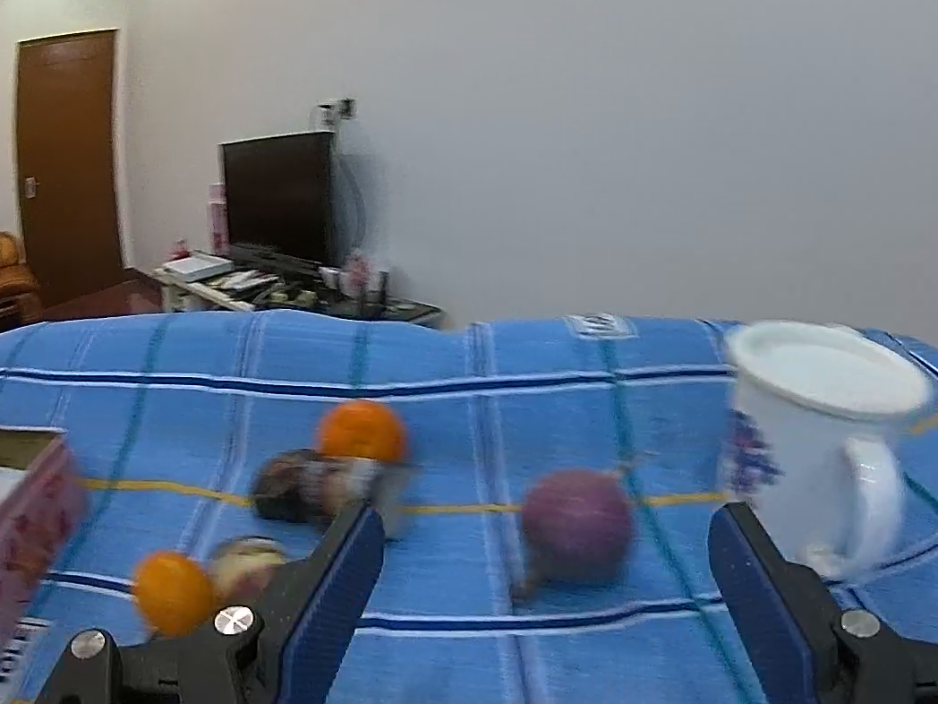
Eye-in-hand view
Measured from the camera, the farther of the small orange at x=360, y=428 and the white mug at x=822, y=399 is the small orange.
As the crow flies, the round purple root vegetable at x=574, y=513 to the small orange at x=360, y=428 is 12.6 cm.
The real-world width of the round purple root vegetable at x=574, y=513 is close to 4.4 cm.
